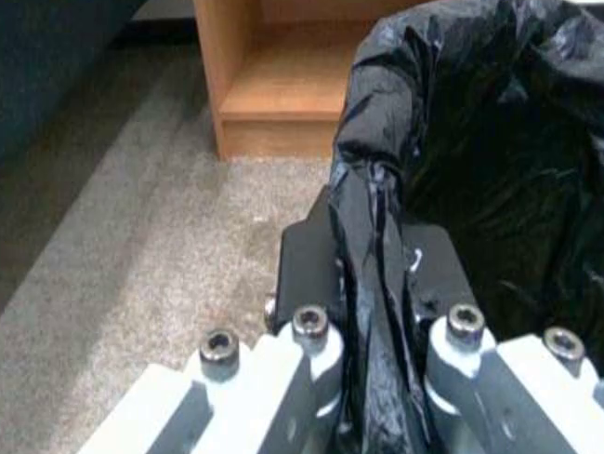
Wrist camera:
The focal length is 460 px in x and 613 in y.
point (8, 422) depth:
491mm
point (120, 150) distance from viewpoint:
820mm
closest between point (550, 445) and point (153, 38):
Point (550, 445)
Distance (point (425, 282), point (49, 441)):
493mm
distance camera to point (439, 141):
169mm
